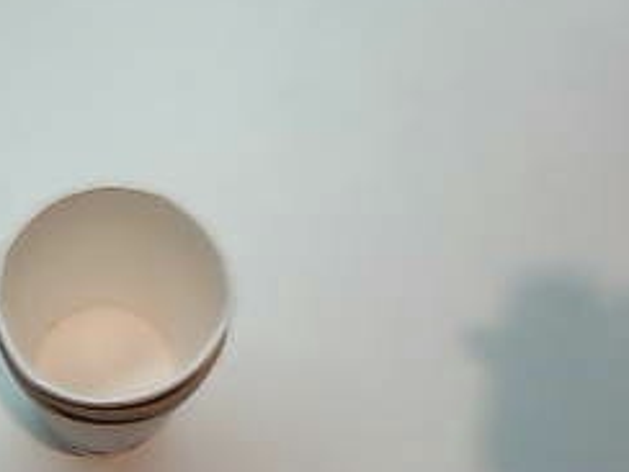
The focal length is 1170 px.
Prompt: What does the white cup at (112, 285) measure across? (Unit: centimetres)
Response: Looks like 7.5 cm.

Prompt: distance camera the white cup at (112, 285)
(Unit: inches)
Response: Roughly 16.6 in from the viewpoint.

